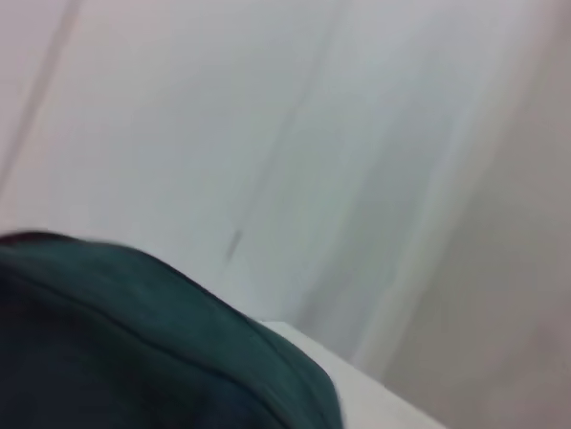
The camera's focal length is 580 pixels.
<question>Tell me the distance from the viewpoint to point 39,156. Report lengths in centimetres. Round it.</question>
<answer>The depth is 52 cm.</answer>
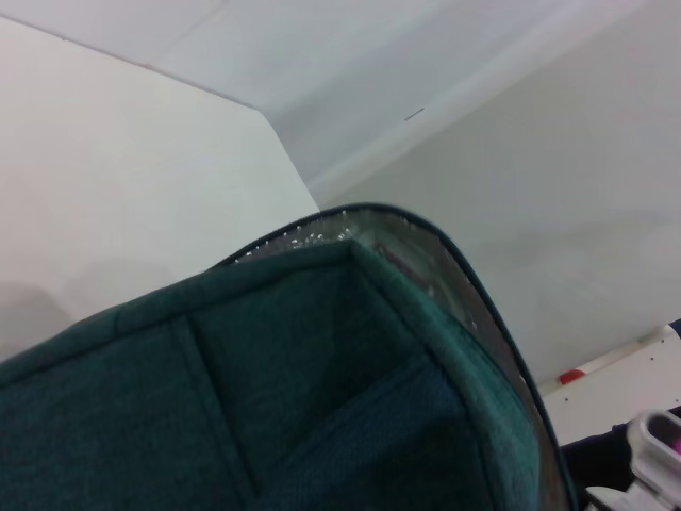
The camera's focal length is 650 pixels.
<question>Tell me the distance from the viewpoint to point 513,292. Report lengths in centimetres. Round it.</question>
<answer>The depth is 128 cm.</answer>
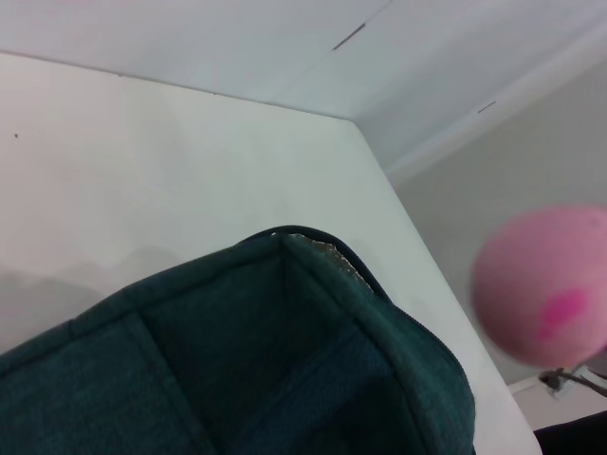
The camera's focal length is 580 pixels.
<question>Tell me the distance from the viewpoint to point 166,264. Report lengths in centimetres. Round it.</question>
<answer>The depth is 41 cm.</answer>
